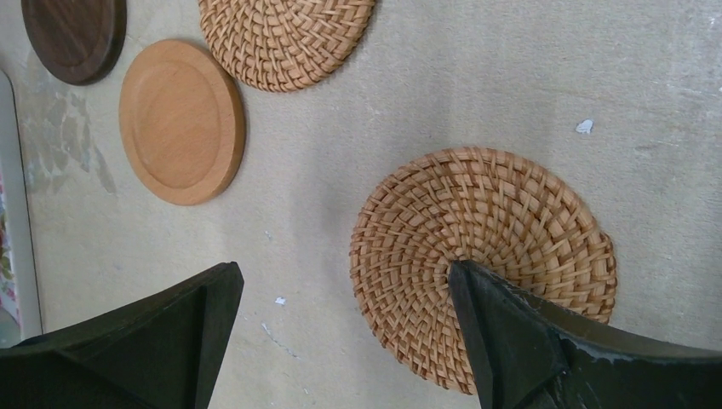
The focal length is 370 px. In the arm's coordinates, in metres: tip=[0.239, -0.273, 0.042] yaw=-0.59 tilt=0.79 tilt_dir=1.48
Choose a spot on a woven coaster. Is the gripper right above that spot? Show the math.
Woven coaster: pixel (470, 204)
Spot straight below the gripper: (372, 255)
Error right in the image ≈ 0.043 m
Error up in the image ≈ 0.026 m
Image right, in the arm's axes = (cos(yaw), sin(yaw)) = (cos(-0.59), sin(-0.59)) = (0.831, -0.556)
Image up, in the arm's axes = (-sin(yaw), cos(yaw)) = (0.556, 0.831)
Move = error right × image right + error up × image up = 0.043 × (0.831, -0.556) + 0.026 × (0.556, 0.831) = (0.050, -0.002) m
New position = tip + move = (0.239, -0.273) + (0.050, -0.002) = (0.289, -0.275) m
Distance to move = √(0.050² + (-0.002)²) = 0.050 m
Lined up (within 0.02 m)? 0.050 ≥ 0.02, so no
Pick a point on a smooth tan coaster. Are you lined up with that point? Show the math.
Smooth tan coaster: pixel (181, 110)
Spot straight below the gripper: (372, 255)
Error right in the image ≈ -0.111 m
Error up in the image ≈ 0.069 m
Image right, in the arm's axes = (cos(yaw), sin(yaw)) = (cos(-0.59), sin(-0.59)) = (0.831, -0.556)
Image up, in the arm's axes = (-sin(yaw), cos(yaw)) = (0.556, 0.831)
Move = error right × image right + error up × image up = -0.111 × (0.831, -0.556) + 0.069 × (0.556, 0.831) = (-0.054, 0.119) m
New position = tip + move = (0.239, -0.273) + (-0.054, 0.119) = (0.185, -0.154) m
Distance to move = √((-0.054)² + 0.119²) = 0.131 m
Lined up (within 0.02 m)? 0.131 ≥ 0.02, so no
